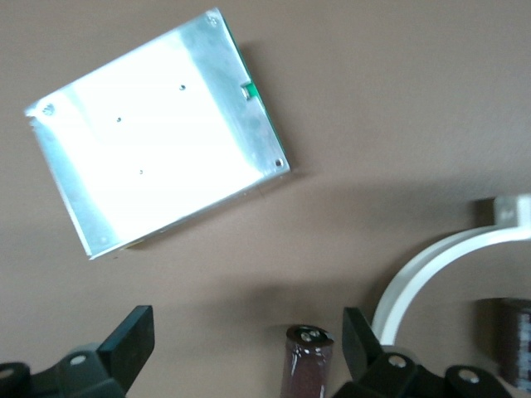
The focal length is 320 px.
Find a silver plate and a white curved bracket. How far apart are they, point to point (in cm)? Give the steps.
Silver plate: at (158, 137), depth ≈ 18.3 cm
White curved bracket: at (414, 278), depth ≈ 18.5 cm
Difference across the image ≈ 16.8 cm
Depth difference = 18.5 − 18.3 = 0.2 cm
Total distance = √(difference across the image² + depth difference²) = √(16.8² + 0.2²) = 16.8 cm
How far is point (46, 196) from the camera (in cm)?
23.3
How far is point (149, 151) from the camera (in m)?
0.184
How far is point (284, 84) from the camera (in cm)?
21.5
